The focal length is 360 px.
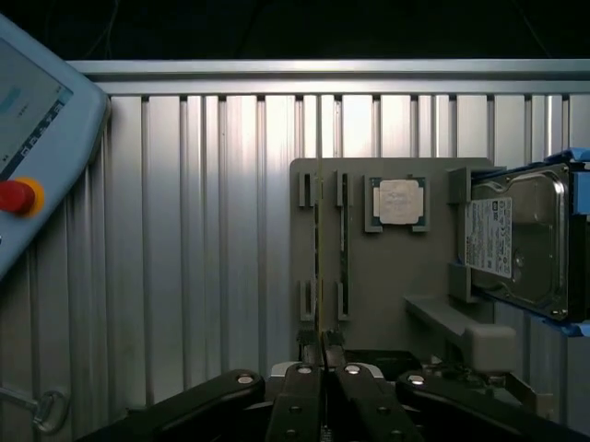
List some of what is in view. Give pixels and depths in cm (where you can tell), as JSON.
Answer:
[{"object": "holder", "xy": [397, 276], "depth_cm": 36.6}, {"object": "hard drive", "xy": [521, 239], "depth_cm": 26.0}, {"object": "teach pendant", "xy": [37, 138], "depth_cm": 33.7}, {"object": "silver processor", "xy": [399, 200], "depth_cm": 35.2}, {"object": "ram", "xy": [319, 267]}]

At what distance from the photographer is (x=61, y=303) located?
373 millimetres

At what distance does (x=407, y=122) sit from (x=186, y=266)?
27.2cm

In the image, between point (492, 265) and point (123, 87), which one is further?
point (123, 87)

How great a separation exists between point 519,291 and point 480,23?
4.086ft

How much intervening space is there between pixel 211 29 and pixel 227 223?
3.344 ft

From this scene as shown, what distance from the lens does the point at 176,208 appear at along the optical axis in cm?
37.2

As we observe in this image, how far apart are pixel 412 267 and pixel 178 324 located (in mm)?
246

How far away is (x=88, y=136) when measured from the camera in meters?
0.34

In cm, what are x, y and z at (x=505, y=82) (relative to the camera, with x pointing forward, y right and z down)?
(37.4, 22.1, -15.0)

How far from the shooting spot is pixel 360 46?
3.787ft

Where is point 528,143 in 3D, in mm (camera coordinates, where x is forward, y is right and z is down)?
(377, 246, -87)

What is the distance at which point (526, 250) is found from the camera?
25.3 centimetres

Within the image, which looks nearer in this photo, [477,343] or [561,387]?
[477,343]

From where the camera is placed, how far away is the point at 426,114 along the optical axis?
1.225ft

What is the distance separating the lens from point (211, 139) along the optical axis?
0.37m

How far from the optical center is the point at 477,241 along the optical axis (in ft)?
1.05

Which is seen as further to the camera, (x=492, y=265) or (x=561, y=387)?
(x=561, y=387)
